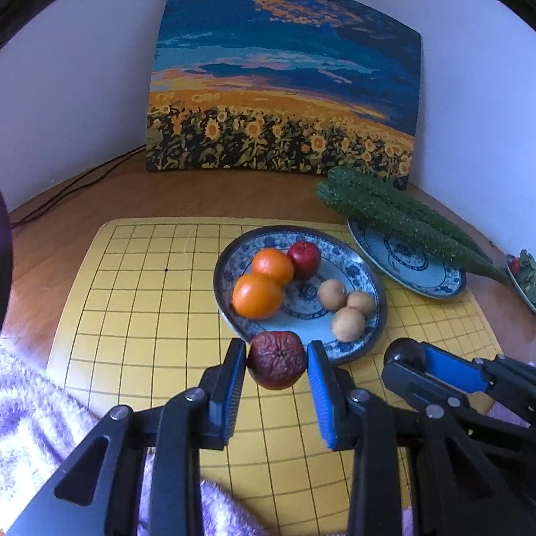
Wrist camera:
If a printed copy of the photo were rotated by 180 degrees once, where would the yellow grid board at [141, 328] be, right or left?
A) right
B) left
A)
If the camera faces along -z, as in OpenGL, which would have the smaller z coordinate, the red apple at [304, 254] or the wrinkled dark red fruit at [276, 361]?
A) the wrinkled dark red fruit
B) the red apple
B)
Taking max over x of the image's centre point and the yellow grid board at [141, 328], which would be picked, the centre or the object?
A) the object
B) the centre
B)
